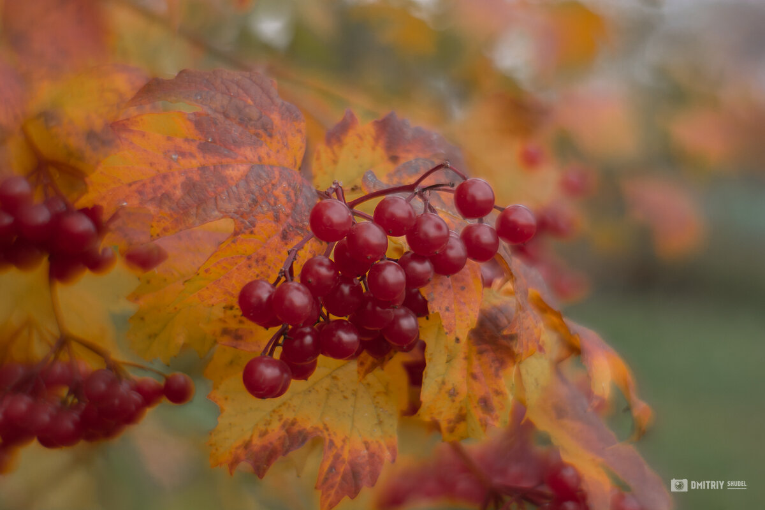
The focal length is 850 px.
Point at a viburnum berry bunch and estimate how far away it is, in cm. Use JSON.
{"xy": [367, 276], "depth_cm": 15.7}
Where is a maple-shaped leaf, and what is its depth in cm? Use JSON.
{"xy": [199, 194], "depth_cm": 15.8}
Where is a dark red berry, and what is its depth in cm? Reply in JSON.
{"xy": [266, 377], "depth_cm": 15.7}
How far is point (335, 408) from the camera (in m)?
0.18
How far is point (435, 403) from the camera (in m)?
0.18
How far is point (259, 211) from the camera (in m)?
0.16
